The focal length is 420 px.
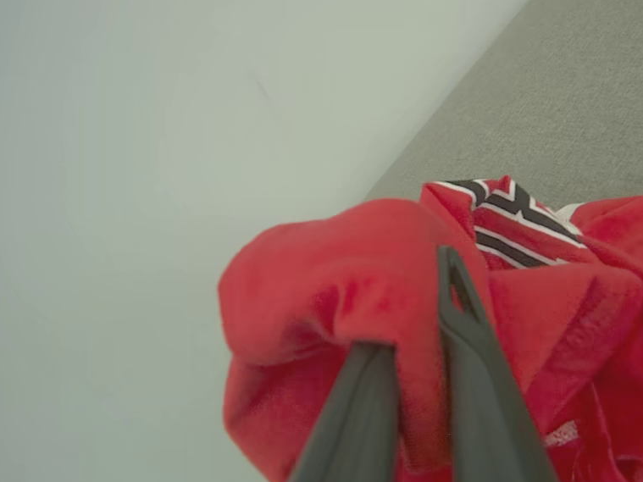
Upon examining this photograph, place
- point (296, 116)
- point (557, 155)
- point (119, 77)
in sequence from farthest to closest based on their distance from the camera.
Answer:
1. point (296, 116)
2. point (119, 77)
3. point (557, 155)

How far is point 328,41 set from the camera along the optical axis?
40.1 cm

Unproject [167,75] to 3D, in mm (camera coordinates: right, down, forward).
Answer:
(-121, -132, 365)

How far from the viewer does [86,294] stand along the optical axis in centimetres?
42.2

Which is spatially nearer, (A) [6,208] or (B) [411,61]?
(A) [6,208]

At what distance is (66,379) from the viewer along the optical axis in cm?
45.1

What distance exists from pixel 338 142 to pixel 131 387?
0.341 meters

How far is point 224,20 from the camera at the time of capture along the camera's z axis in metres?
0.361

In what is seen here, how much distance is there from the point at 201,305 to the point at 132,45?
253 millimetres

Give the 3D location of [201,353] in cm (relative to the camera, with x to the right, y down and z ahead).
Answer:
(-13.3, 12.7, 50.7)

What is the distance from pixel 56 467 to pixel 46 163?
0.335 meters

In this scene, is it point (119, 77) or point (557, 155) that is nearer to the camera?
point (557, 155)

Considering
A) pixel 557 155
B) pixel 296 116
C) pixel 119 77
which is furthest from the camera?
pixel 296 116

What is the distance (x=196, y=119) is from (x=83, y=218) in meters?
0.124

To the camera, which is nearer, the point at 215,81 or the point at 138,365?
the point at 215,81

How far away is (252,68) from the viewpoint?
388mm

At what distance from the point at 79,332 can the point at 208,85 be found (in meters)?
0.257

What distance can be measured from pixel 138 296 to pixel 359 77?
0.305 metres

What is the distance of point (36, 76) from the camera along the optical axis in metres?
0.332

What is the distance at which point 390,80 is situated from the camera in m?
0.444

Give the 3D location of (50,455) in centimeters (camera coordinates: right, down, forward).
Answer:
(-27.7, 22.2, 48.2)

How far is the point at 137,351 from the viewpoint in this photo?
47.1cm

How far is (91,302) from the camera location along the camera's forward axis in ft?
1.400
